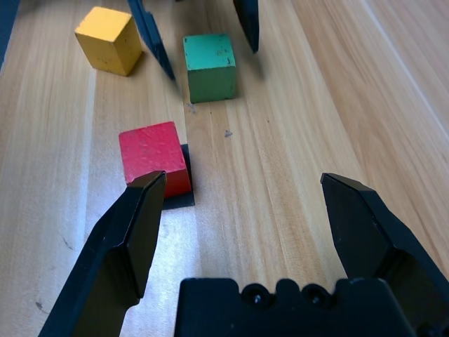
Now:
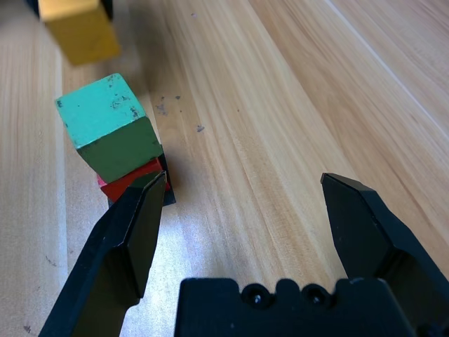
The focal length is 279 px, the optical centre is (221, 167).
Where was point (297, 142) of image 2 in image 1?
[323, 164]
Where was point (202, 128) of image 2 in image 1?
[230, 133]
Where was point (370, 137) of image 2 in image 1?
[397, 171]
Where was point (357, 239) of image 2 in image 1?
on the gripper
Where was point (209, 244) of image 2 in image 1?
[222, 253]
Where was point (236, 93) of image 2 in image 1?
[268, 102]
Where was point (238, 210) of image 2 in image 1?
[254, 224]
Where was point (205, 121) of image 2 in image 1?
[233, 127]
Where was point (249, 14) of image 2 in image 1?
[292, 21]
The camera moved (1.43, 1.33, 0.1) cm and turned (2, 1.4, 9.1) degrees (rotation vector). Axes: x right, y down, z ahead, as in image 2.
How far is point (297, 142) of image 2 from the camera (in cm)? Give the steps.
Same point in image 1: (323, 164)
Lens distortion: small
With the camera's turn undone = (323, 164) rotated by (-2, -1.4, -9.1) degrees = (314, 158)
Parallax in x = 314 - 297 = 17 px
Pixels from centre = 314 - 221 = 93 px
Depth = (focal length * move right - pixels from centre * move ahead) / parallax = (279 * 1.43 - 93 * 0.1) / 17 = (398.97 - 9.3) / 17 = 389.67 / 17 = 22.9 cm
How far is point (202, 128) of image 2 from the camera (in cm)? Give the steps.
Same point in image 1: (230, 133)
Lens distortion: small
With the camera's turn undone = (230, 133) rotated by (-2, -1.4, -9.1) degrees = (218, 142)
Parallax in x = 218 - 202 = 16 px
Pixels from centre = 218 - 221 = -3 px
Depth = (focal length * move right - pixels from centre * move ahead) / parallax = (279 * 1.43 - (-3) * 0.1) / 16 = (398.97 - (-0.3)) / 16 = 399.27 / 16 = 25.0 cm
